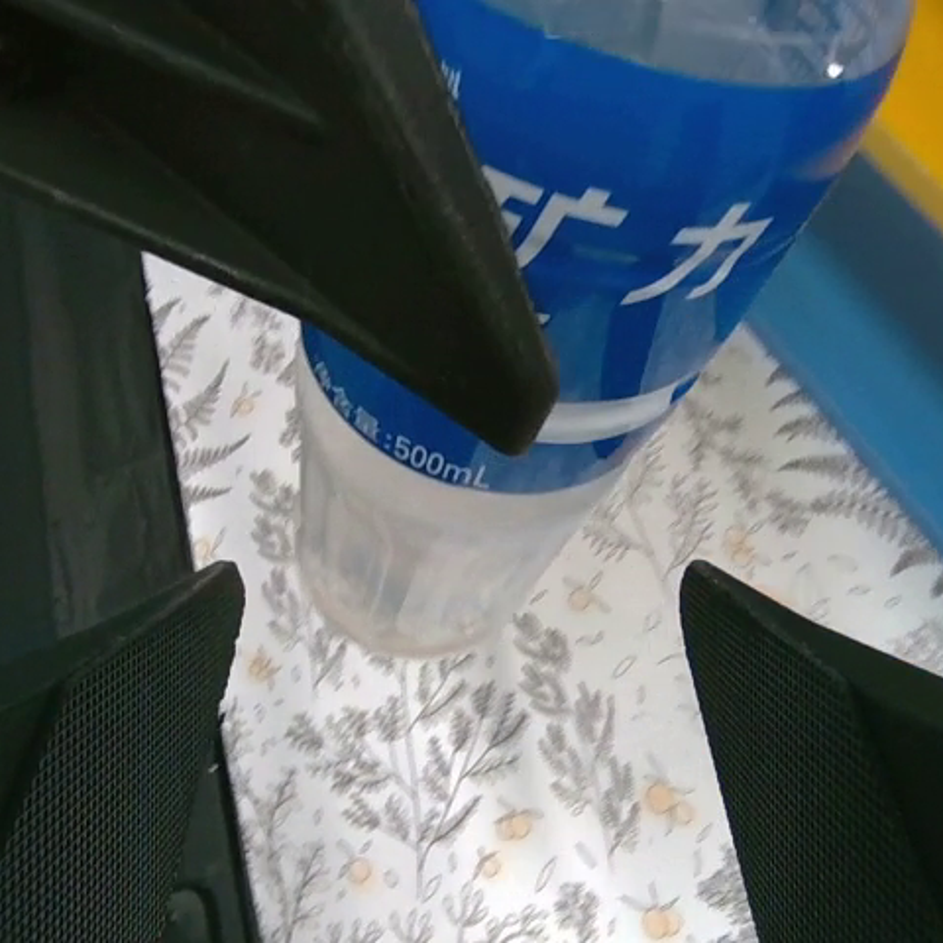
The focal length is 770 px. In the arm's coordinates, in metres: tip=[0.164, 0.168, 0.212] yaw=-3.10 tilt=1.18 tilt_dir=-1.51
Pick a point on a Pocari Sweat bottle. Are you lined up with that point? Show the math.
Pocari Sweat bottle: pixel (659, 142)
Where the gripper would land, going straight down: (486, 663)
Offset right in the picture ~ 0.024 m
Offset up in the picture ~ 0.025 m
Picture right, in the arm's axes = (cos(yaw), sin(yaw)) = (cos(-3.10), sin(-3.10)) = (-0.999, -0.042)
Picture up, in the arm's axes = (-sin(yaw), cos(yaw)) = (0.042, -0.999)
Move = offset right * picture right + offset up * picture up = 0.024 * (-0.999, -0.042) + 0.025 * (0.042, -0.999) = (-0.023, -0.026) m
Goal = tip + move = (0.164, 0.168) + (-0.023, -0.026) = (0.141, 0.142) m
Length of the move = sqrt((-0.023)**2 + (-0.026)**2) = 0.035 m
Lined up (within 0.02 m)? 0.035 >= 0.02, so no
